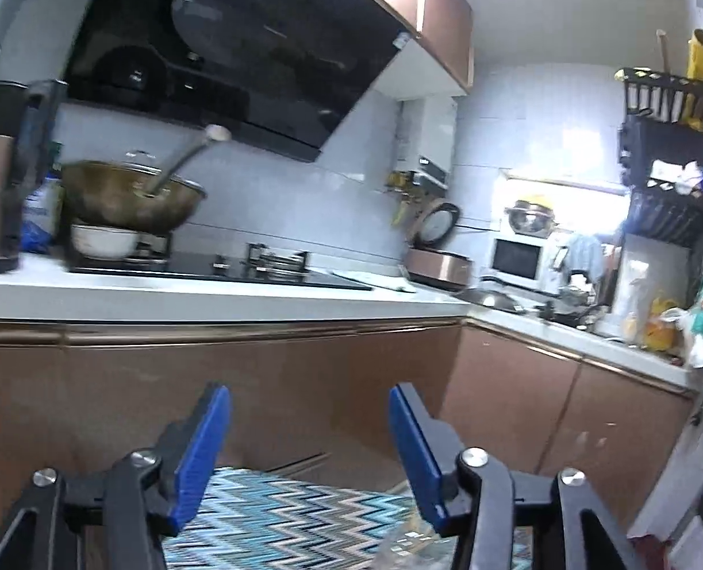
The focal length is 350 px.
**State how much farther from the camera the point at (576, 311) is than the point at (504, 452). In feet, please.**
0.9 ft

